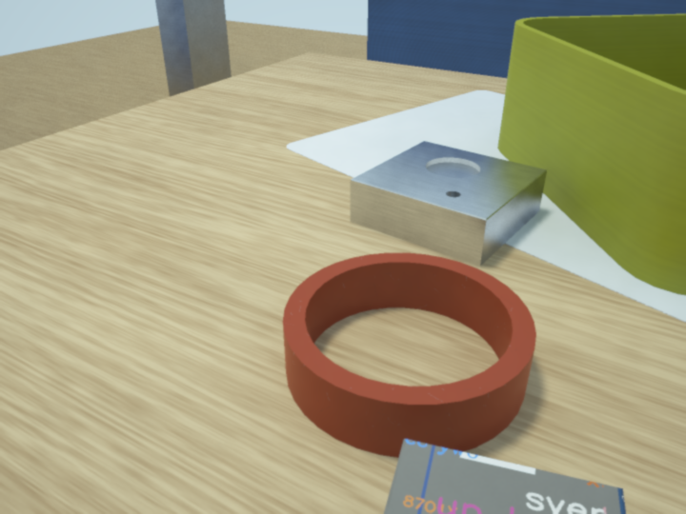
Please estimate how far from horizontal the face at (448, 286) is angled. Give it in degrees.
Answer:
90 degrees.
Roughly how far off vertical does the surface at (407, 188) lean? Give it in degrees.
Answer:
90 degrees.
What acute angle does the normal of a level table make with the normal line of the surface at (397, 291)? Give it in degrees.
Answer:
90 degrees.
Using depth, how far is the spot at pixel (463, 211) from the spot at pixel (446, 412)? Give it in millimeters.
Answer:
129 mm.
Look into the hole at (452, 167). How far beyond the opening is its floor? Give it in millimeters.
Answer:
3 mm.
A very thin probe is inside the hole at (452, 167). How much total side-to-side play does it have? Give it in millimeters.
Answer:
31 mm.
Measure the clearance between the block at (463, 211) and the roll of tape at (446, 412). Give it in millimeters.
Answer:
39 mm.
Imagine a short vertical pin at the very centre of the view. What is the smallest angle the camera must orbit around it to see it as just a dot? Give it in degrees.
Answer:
59 degrees.
